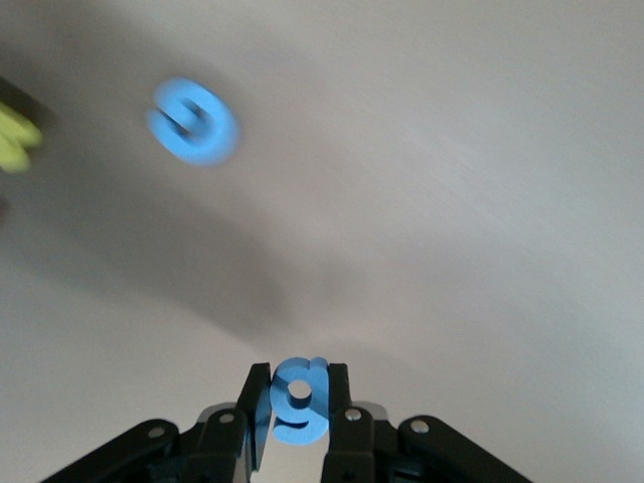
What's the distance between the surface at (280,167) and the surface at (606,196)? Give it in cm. roughly 15.7 cm
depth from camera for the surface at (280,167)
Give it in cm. Roughly 18.0 cm from the viewpoint.
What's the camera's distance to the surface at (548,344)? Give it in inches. Roughly 8.3 in.
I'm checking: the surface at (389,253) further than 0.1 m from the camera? Yes
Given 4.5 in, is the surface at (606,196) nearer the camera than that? No
